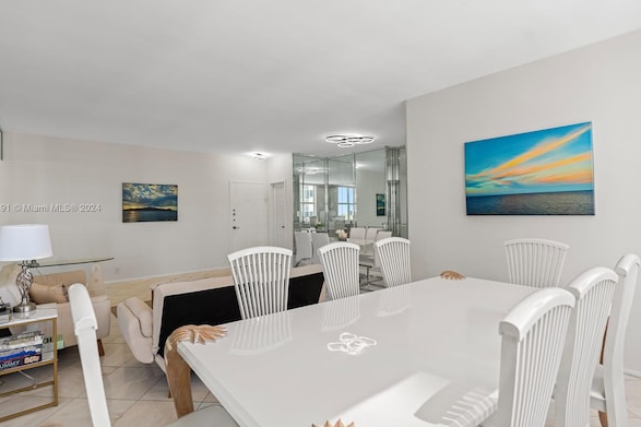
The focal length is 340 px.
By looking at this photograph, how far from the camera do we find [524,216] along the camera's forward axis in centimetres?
315

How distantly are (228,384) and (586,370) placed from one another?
117cm

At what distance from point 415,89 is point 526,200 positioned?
157 cm

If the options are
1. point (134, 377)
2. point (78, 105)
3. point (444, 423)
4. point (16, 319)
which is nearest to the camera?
point (444, 423)

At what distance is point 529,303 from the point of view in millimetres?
751

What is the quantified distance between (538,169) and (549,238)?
1.97 feet

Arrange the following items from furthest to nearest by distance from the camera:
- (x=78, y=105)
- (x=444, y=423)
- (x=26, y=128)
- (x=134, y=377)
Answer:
(x=26, y=128) > (x=78, y=105) > (x=134, y=377) > (x=444, y=423)

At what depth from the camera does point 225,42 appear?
255 centimetres

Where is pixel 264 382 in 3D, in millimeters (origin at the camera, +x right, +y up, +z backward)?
(-171, -515, -1044)

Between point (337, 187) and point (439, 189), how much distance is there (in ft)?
12.9

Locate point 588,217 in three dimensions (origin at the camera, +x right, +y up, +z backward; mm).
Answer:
(2138, -32, -2807)

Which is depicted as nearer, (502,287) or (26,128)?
(502,287)

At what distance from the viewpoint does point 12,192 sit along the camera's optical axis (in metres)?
5.12

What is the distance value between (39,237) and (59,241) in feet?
12.8

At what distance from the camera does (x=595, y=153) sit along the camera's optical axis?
275 cm

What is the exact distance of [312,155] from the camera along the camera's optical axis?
762cm

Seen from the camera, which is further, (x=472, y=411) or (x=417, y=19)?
(x=417, y=19)

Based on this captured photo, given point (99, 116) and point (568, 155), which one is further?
point (99, 116)

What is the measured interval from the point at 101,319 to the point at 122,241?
374 cm

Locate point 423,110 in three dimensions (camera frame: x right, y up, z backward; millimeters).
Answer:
(1158, 1167, -3894)

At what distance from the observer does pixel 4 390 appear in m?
2.39

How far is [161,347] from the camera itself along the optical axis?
7.45ft

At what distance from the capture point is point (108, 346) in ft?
10.5
